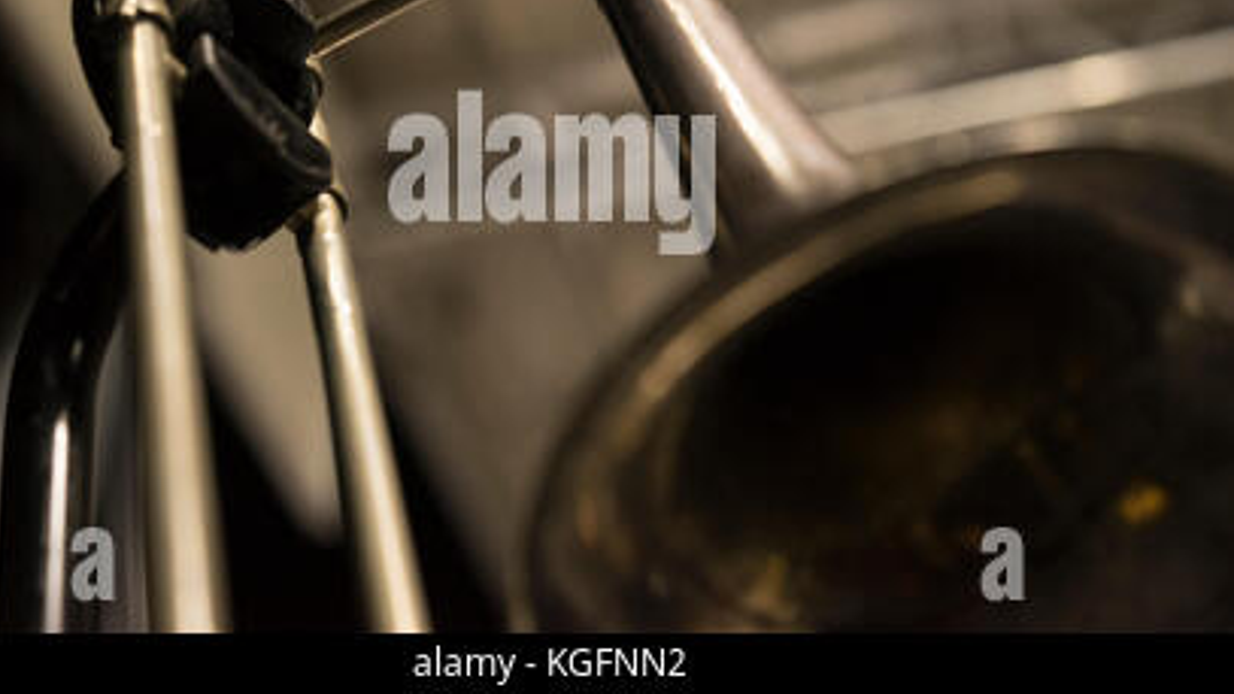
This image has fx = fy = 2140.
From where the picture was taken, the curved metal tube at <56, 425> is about 27.3 in away.
